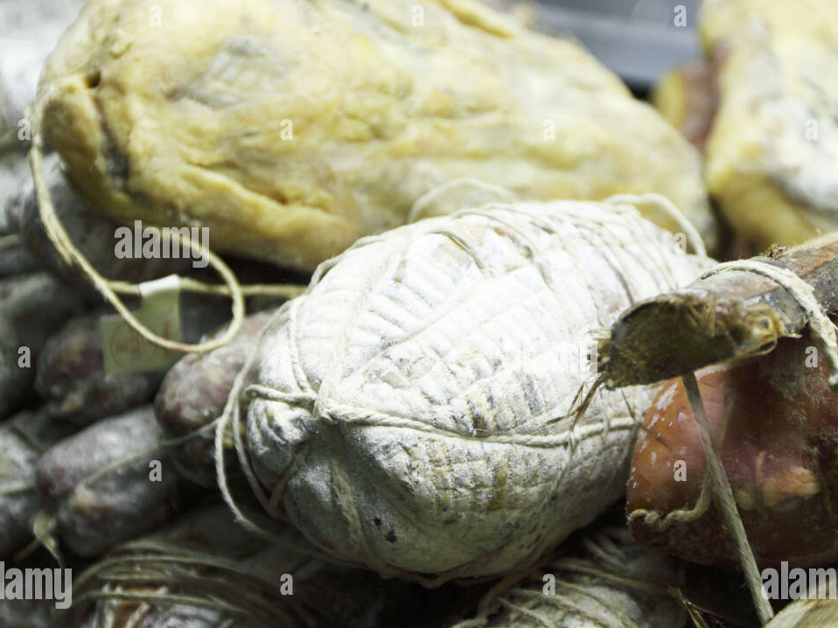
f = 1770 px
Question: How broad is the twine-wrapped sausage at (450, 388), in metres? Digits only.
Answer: 0.122

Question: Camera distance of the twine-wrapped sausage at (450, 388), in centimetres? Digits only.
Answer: 58.2

